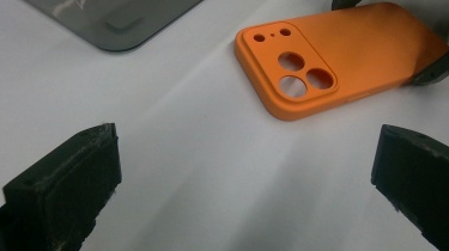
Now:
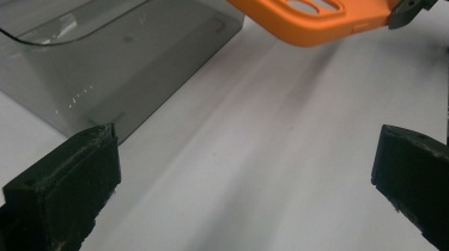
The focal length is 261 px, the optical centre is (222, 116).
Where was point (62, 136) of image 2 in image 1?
[77, 38]
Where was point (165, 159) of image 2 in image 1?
[187, 65]
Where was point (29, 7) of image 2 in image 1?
out of view
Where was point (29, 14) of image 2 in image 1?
out of view
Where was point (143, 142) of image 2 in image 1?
[163, 49]
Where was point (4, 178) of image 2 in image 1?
[17, 73]
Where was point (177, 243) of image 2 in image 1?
[199, 144]
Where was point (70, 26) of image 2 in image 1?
out of view
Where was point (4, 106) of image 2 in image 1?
[18, 10]
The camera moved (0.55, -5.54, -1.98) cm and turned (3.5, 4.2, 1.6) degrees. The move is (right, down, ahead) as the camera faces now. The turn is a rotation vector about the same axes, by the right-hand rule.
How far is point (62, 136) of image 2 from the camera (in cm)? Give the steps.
Match in image 1: (77, 38)
Lens distortion: small
Corrected for the turn = (77, 38) rotated by (-3.5, -4.2, -1.6) degrees = (51, 56)
Parallax in y = 56 − 136 = -80 px
Pixels from centre = 56 − 116 = -60 px
Depth = (focal length × move down − pixels from centre × move ahead) ÷ parallax = (261 × (-5.54) − (-60) × (-1.98)) ÷ (-80) = (-1445.94 − 118.8) ÷ (-80) = -1564.74 ÷ (-80) = 19.6 cm
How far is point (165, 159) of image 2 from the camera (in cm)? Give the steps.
Match in image 1: (187, 65)
Lens distortion: small
Corrected for the turn = (187, 65) rotated by (-3.5, -4.2, -1.6) degrees = (167, 82)
Parallax in y = 82 − 159 = -77 px
Pixels from centre = 82 − 116 = -34 px
Depth = (focal length × move down − pixels from centre × move ahead) ÷ parallax = (261 × (-5.54) − (-34) × (-1.98)) ÷ (-77) = (-1445.94 − 67.32) ÷ (-77) = -1513.26 ÷ (-77) = 19.7 cm
